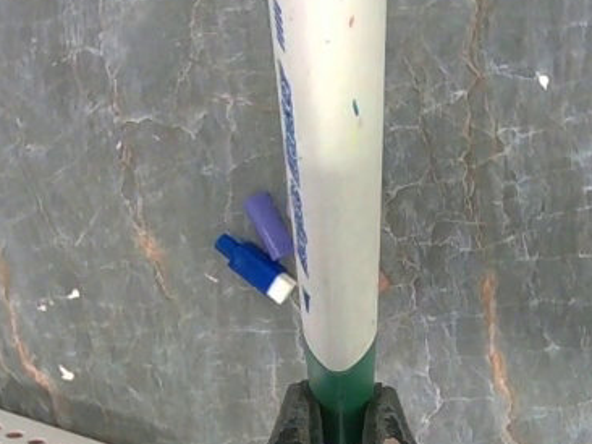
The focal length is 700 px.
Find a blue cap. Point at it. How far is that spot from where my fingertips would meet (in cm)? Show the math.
Where the fingertips would meet: pixel (347, 402), depth ≈ 14.9 cm
Blue cap: pixel (253, 264), depth ≈ 31.9 cm
Ahead = object depth − fingertip depth = 31.9 − 14.9 = 17.0 cm
Right of the fingertips ≈ -4.5 cm
Down from the fingertips ≈ -4.1 cm
Straight-line distance = √(ahead² + right² + down²) = √(17.0² + (-4.5)² + (-4.1)²) = 18.1 cm
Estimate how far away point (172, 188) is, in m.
0.34
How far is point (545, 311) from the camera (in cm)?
29.3
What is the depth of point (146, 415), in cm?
37.6
